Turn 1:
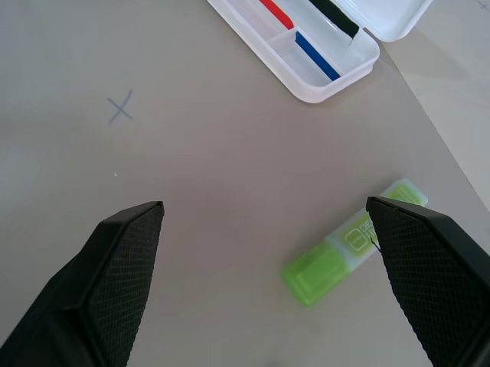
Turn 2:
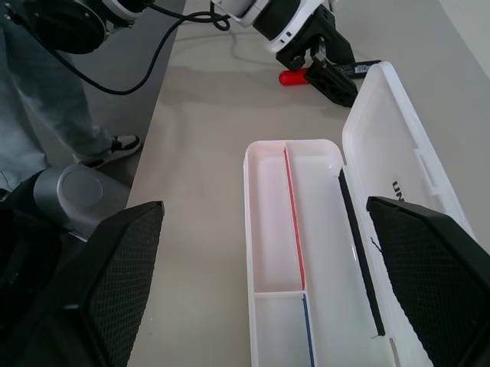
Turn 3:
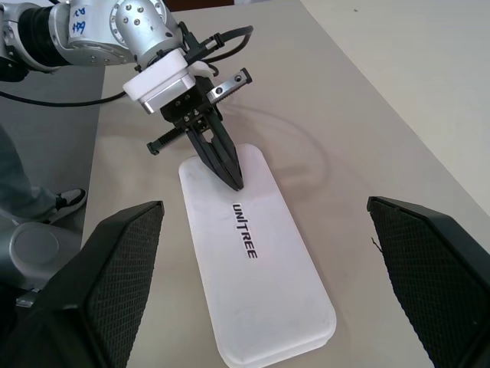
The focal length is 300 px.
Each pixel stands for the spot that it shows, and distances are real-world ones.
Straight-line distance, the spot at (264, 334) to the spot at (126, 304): 17.6 cm.
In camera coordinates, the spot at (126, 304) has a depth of 7.0 cm.
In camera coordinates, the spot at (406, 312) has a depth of 8.0 cm.
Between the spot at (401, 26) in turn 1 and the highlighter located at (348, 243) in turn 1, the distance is 17.9 cm.
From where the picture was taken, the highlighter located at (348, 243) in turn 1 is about 19.3 cm away.
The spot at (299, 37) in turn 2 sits 29.5 cm from the camera.
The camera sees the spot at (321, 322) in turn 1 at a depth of 17.2 cm.
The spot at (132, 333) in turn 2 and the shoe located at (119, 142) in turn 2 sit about 110.1 cm from each other.
